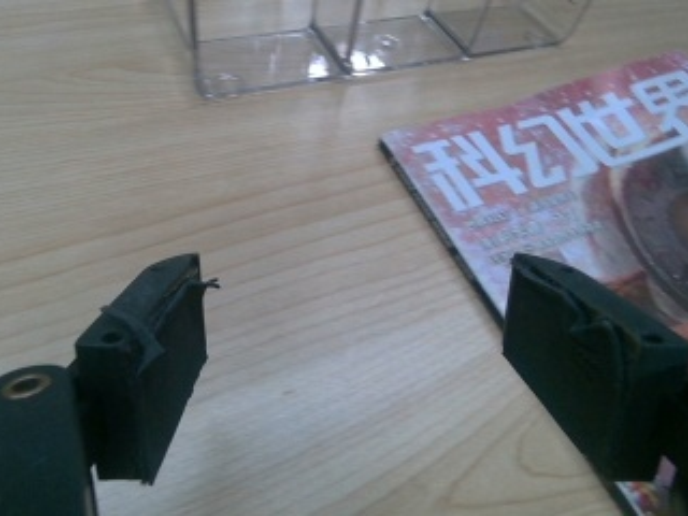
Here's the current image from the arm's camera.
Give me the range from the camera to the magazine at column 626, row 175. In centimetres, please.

Somewhere near 23.3 cm.

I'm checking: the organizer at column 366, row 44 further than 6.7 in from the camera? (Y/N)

Y.

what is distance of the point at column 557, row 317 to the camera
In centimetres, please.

8.3 cm from the camera.

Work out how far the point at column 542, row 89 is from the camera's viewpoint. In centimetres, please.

Depth: 28.4 cm.

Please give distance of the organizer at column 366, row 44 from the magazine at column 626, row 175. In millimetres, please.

approx 156 mm

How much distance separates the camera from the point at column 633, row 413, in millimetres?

Close to 69 mm.

